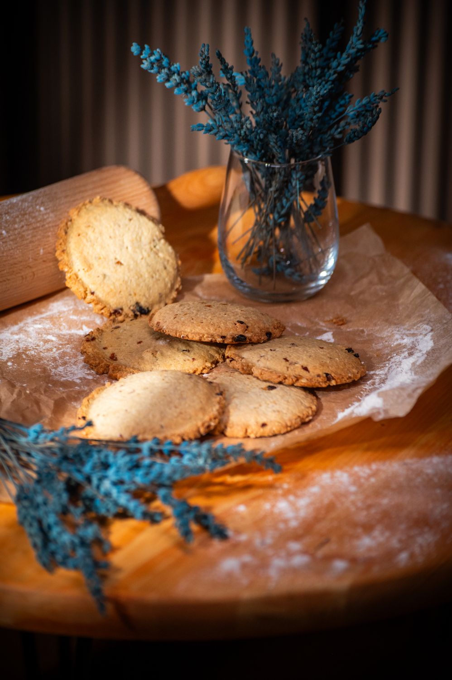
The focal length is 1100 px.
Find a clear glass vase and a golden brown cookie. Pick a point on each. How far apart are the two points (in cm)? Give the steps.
Clear glass vase: pixel (278, 227), depth ≈ 88.6 cm
Golden brown cookie: pixel (152, 407), depth ≈ 71.1 cm
Gap in the image plane ≈ 16.1 cm
Depth gap = 88.6 - 71.1 = 17.5 cm
Straight-line distance = √(gap in the image plane² + depth gap²) = √(16.1² + 17.5²) = 23.8 cm
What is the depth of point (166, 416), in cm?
70.6
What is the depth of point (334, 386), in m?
0.777
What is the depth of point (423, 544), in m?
0.636
